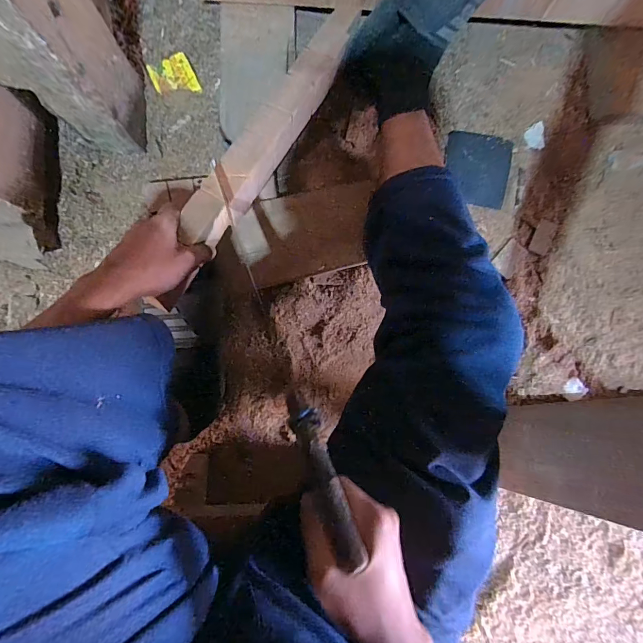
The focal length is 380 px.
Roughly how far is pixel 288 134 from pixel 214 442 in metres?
0.445

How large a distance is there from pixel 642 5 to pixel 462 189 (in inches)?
13.06

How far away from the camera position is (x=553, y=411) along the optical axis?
0.415m

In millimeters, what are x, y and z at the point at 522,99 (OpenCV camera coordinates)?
(320, -354, 606)

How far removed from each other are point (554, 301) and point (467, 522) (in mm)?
449

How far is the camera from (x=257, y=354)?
1.925ft

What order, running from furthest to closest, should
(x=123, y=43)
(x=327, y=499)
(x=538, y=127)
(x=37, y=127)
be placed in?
(x=538, y=127), (x=123, y=43), (x=37, y=127), (x=327, y=499)

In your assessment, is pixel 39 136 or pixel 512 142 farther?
pixel 512 142

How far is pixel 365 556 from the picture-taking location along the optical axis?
0.263 m

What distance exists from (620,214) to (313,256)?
510 millimetres

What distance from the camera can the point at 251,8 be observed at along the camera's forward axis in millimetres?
525

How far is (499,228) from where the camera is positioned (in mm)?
629

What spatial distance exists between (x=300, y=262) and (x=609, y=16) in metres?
0.556

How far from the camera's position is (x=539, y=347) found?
0.630 meters

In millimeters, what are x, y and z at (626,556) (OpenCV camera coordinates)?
(510, 393, 636)

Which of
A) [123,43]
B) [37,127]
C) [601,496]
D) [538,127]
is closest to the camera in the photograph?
[601,496]

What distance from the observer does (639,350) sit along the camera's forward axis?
25.54 inches

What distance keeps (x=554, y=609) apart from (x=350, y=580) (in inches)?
23.21

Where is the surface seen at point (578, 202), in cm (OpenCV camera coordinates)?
(43.0, -20.0, 63.7)

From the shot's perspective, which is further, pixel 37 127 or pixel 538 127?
pixel 538 127

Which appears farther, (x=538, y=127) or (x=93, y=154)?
(x=538, y=127)

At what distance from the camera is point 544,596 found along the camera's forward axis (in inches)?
24.41

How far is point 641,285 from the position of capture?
0.640 meters
